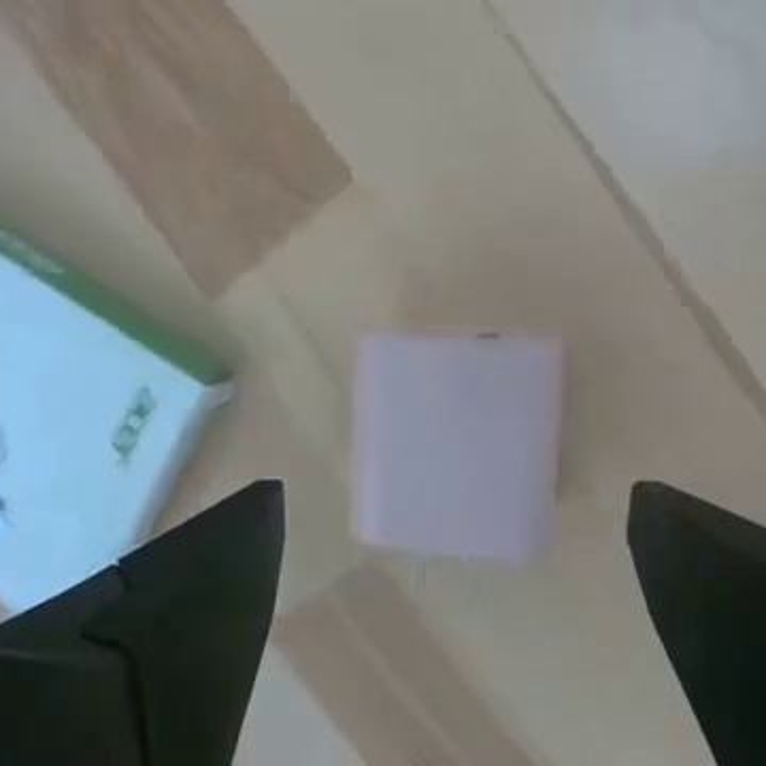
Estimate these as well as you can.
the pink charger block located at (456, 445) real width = 0.04 m
